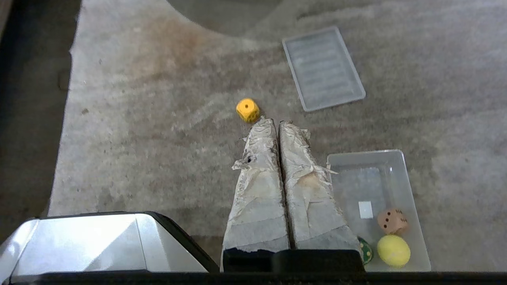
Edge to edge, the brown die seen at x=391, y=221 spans 59 mm.
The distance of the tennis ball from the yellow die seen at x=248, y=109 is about 490 mm.
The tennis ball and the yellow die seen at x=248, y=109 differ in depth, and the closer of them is the tennis ball.
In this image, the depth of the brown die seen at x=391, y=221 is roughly 574 mm.
